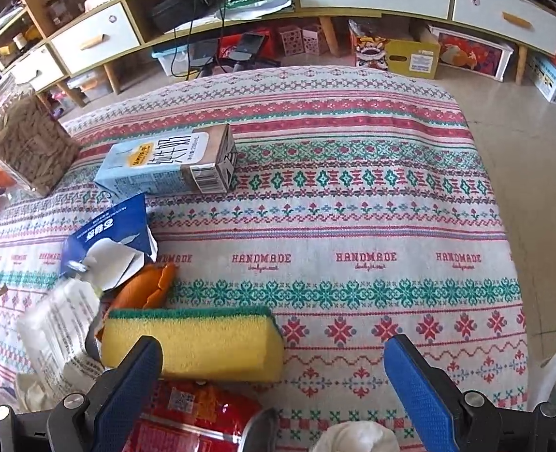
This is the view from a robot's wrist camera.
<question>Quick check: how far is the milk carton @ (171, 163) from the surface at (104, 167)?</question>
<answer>0.074 m</answer>
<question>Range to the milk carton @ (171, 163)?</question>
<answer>0.213 m</answer>
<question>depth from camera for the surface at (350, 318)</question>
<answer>0.172 m</answer>
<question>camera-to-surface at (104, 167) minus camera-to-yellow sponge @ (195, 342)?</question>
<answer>0.110 m</answer>
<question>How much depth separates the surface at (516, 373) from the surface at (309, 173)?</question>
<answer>0.101 m</answer>
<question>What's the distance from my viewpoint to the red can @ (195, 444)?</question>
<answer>0.116 m</answer>
